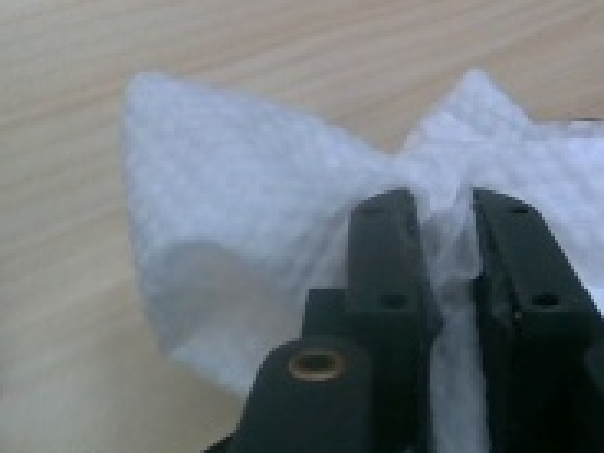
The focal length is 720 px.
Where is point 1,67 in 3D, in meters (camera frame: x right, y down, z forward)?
(-0.069, -0.037, 0.171)

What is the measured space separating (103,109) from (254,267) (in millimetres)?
97

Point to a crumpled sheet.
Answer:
(234,208)

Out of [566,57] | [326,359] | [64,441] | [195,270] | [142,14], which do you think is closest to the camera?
[326,359]

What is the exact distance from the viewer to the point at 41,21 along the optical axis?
0.591 feet

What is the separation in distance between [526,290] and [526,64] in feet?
0.55

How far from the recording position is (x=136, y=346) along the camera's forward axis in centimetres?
14.9

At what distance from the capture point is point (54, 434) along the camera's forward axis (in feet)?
0.45

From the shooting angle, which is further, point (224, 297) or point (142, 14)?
point (142, 14)

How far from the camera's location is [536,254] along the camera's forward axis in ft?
0.26

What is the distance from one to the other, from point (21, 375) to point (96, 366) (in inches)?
0.53

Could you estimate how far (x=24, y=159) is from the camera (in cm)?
16.2

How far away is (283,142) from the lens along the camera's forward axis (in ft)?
0.32

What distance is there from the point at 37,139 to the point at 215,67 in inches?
1.88

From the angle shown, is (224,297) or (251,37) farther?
(251,37)

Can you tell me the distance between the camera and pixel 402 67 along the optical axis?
205 millimetres

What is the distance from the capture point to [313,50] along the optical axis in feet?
0.65

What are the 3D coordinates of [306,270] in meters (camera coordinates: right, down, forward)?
(0.001, 0.006, 0.092)
